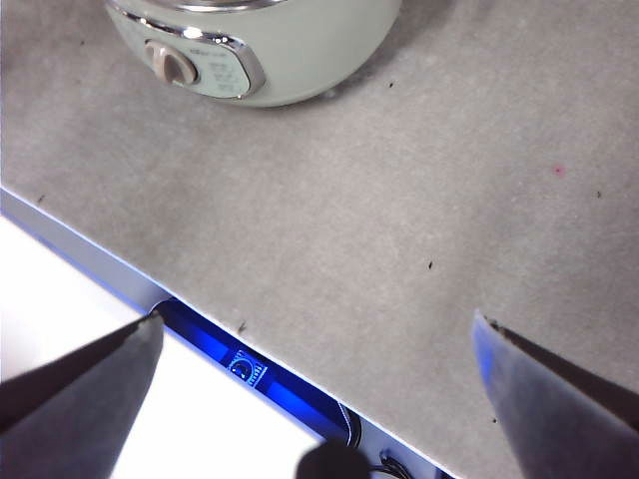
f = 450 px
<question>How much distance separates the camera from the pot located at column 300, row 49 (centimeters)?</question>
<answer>32.0 centimeters.</answer>
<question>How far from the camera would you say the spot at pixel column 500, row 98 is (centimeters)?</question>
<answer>39.2 centimeters.</answer>
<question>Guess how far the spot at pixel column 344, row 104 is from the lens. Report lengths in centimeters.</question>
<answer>40.3 centimeters.</answer>
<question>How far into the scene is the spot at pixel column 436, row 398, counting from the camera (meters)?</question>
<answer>0.344 meters.</answer>
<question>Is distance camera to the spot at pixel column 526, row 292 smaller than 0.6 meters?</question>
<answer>Yes.</answer>
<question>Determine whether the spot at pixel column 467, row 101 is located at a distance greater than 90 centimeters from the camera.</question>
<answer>No.</answer>
